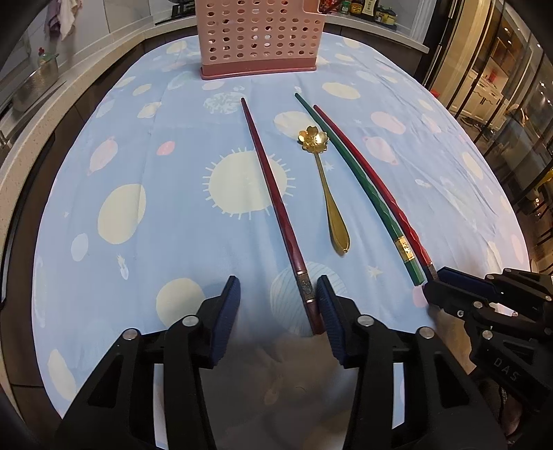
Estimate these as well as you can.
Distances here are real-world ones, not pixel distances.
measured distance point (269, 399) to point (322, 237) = 0.110 m.
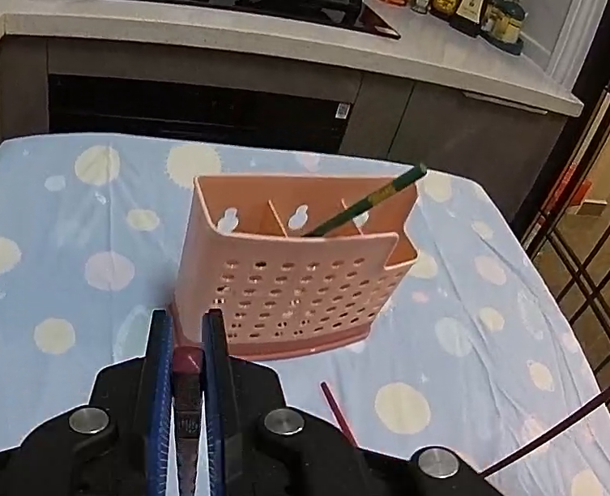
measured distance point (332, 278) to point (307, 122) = 0.675 m.
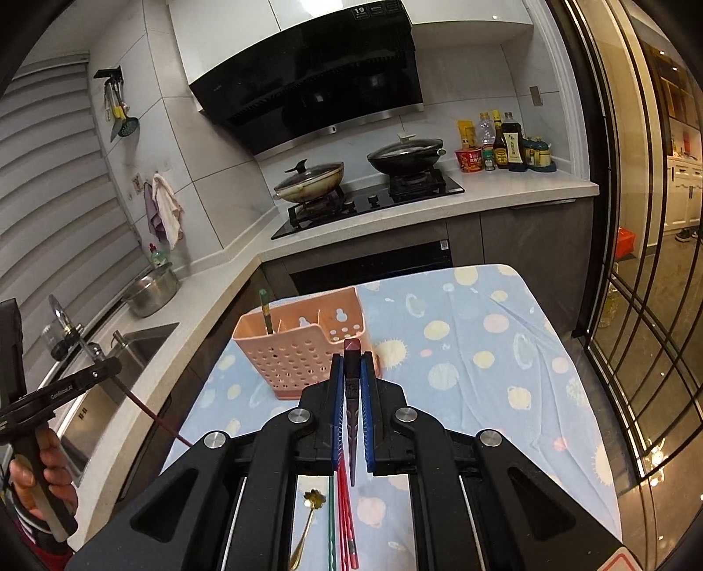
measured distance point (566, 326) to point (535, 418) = 1.096 m.
